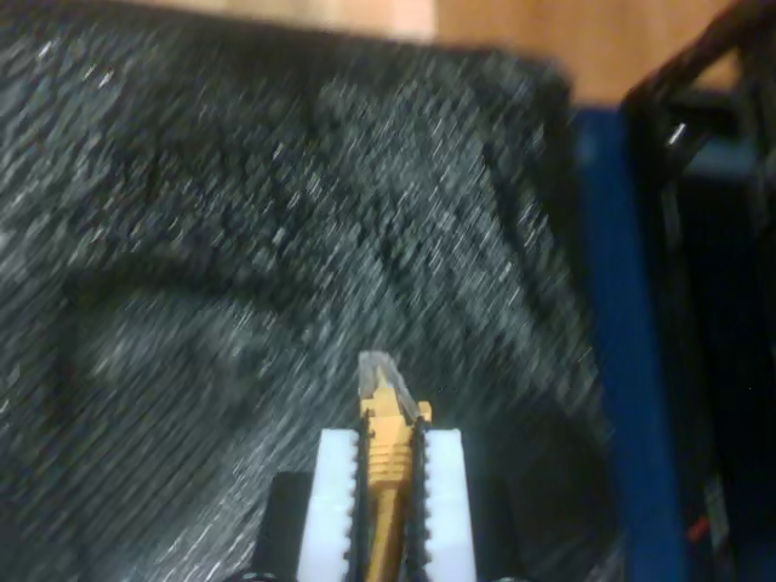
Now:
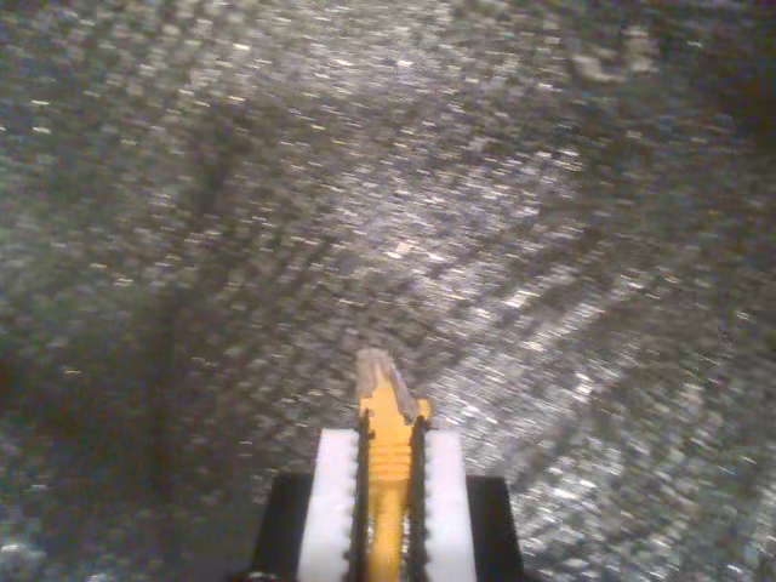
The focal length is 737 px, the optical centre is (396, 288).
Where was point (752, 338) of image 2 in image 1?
out of view
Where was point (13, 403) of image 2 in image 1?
out of view
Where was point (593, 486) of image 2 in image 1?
out of view
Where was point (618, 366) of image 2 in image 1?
out of view
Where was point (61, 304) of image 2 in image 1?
out of view
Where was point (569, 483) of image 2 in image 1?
out of view
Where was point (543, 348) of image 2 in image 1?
out of view
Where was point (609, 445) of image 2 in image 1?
out of view
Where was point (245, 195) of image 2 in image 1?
[143, 564]
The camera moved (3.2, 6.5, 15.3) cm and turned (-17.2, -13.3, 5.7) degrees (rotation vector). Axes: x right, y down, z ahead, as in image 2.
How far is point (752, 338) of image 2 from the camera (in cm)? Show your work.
Same point in image 1: out of view, so can't triangulate
Depth by eye ~ 31.1 cm
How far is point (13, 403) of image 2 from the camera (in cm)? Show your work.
Same point in image 1: out of view, so can't triangulate
Depth by eye ~ 29.7 cm
